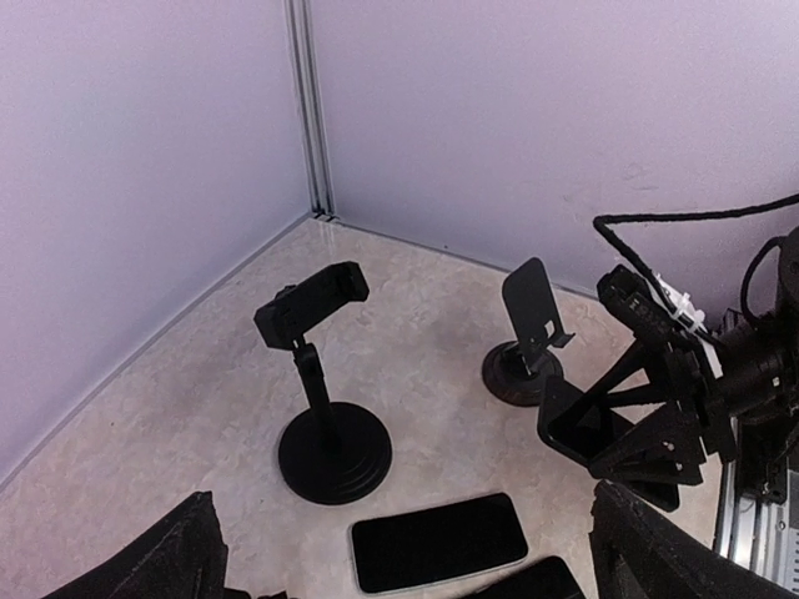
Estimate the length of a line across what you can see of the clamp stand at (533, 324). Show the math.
True size: about 13.9 cm
Opposite edges: (513, 405), (546, 277)
Apparent size = sqrt((546 - 513)^2 + (405 - 277)^2) = 132 px
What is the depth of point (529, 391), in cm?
45.4
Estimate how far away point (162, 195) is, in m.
0.52
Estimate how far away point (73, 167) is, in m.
0.39
